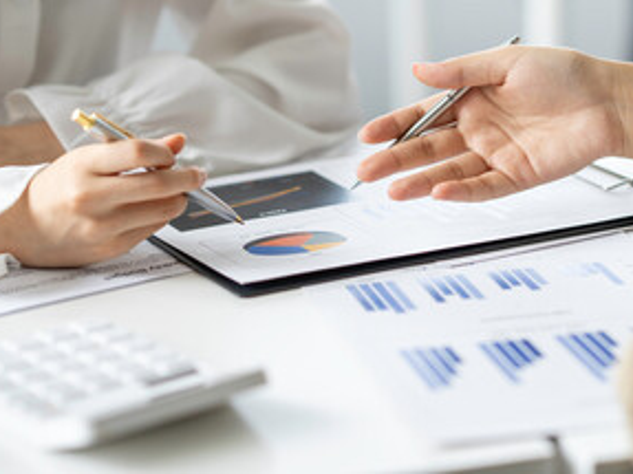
- far object the black clipboard located at (400, 261) vs the white calculator: black clipboard
- the silver pen located at (122, 133) distance from lens (centimeters): 91.8
- dist the white calculator located at (82, 382) to the document on clipboard located at (380, 225) (centimeters): 27.2
